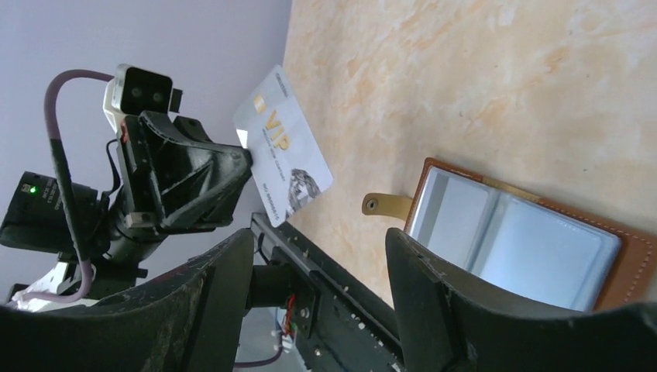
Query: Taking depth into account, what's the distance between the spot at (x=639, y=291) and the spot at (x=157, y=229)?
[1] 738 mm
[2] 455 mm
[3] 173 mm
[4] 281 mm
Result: 4
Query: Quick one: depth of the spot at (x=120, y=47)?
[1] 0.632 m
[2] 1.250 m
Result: 1
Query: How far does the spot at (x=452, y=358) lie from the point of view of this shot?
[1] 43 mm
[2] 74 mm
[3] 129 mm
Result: 2
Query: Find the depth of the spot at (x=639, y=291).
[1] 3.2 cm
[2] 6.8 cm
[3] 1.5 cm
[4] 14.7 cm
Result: 4
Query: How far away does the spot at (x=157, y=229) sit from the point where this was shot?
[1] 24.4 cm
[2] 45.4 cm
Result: 1
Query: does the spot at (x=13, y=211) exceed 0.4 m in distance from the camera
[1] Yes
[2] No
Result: 2
